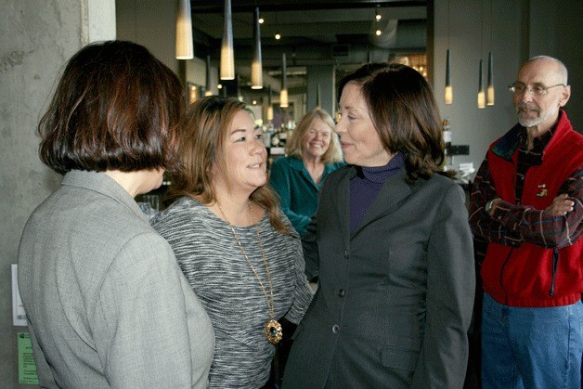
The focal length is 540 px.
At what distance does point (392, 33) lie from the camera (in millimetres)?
12984

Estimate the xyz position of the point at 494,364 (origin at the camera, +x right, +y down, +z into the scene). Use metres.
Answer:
(0.95, 0.79, 2.53)

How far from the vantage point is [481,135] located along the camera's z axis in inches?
404

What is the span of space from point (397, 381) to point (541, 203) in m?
1.22

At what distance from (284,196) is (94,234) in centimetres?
278

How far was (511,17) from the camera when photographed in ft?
32.9

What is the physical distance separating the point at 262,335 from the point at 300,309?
300mm

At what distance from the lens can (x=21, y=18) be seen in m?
1.89

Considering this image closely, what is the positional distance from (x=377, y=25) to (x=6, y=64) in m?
10.7

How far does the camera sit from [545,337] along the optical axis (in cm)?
230

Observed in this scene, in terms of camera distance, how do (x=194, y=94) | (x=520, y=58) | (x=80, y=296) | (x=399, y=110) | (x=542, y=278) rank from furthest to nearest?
(x=194, y=94), (x=520, y=58), (x=542, y=278), (x=399, y=110), (x=80, y=296)

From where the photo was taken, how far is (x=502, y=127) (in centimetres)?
1017

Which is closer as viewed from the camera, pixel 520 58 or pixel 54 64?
pixel 54 64

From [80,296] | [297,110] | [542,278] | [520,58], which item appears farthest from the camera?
[297,110]

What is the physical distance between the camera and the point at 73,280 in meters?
1.01

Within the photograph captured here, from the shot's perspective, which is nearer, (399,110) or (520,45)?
(399,110)

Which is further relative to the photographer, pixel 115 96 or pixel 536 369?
pixel 536 369

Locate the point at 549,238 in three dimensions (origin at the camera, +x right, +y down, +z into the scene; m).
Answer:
(1.06, 0.18, 2.24)

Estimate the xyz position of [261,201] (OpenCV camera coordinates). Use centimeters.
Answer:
(-12, 3, 211)

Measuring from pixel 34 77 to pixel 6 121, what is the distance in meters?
0.18

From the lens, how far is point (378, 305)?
1.68 metres

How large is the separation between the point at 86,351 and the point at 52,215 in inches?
10.7

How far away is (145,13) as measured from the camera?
10.9 meters
